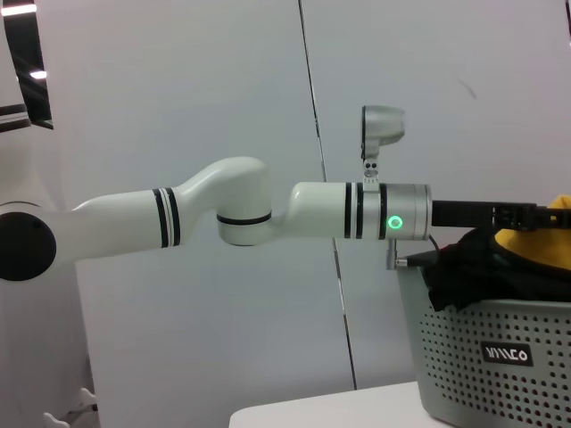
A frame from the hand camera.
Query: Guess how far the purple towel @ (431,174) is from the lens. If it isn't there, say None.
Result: None
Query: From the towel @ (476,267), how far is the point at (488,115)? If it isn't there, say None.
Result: 371 mm
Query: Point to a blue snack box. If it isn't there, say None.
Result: None
